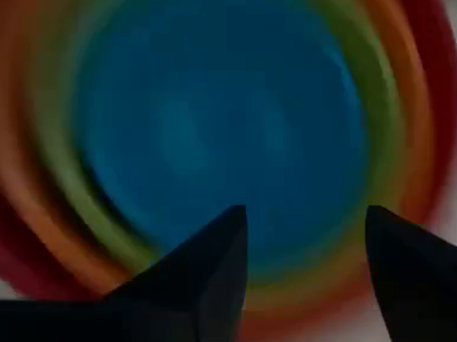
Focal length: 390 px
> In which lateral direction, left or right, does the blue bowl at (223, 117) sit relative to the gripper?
left
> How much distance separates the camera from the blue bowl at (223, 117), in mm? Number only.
215
